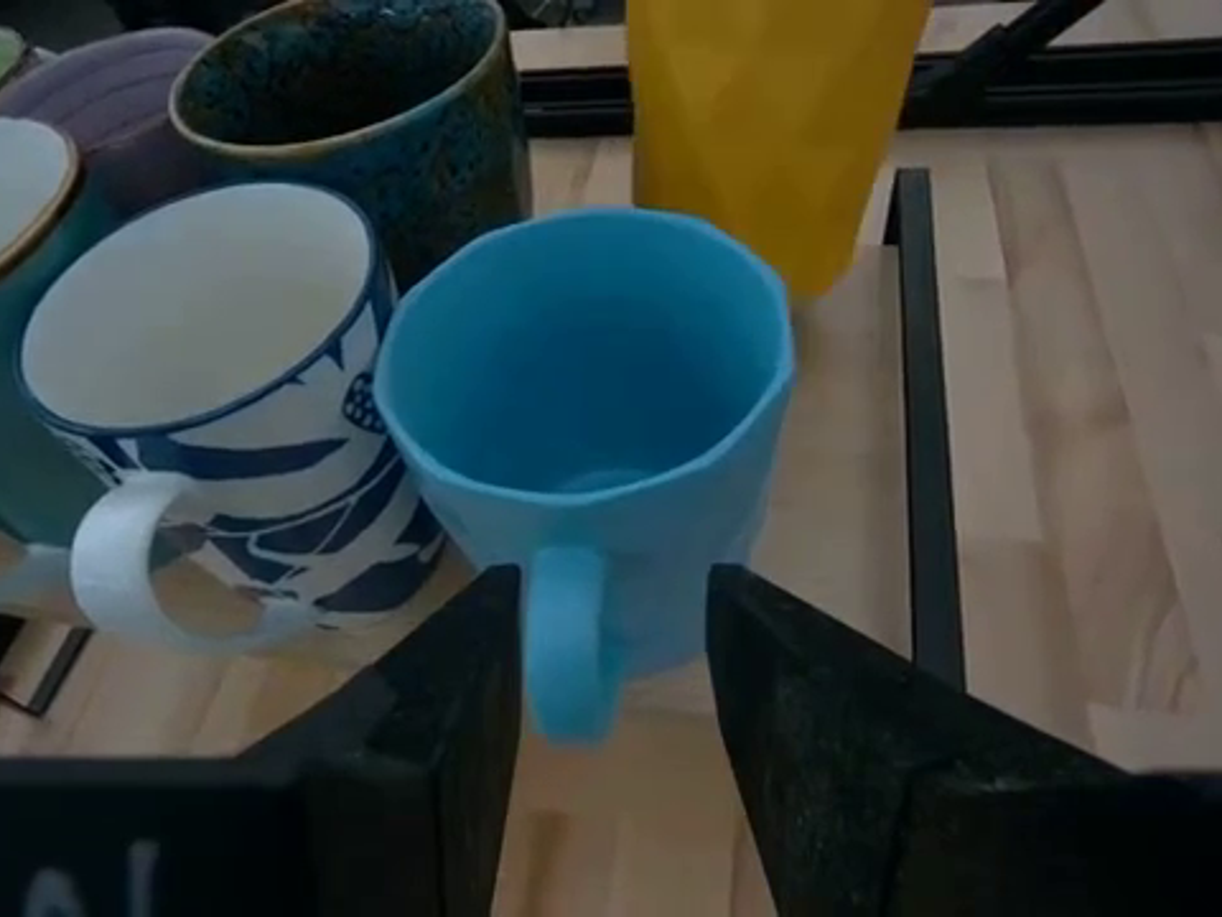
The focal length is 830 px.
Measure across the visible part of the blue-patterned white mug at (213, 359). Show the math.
Physical size: about 11.8 cm
Opposite edges: (173, 203), (284, 637)
Size in pixels = sqrt((284 - 173)^2 + (637 - 203)^2) = 448 px
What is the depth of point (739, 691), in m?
0.09
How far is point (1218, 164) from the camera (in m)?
0.54
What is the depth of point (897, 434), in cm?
26.5
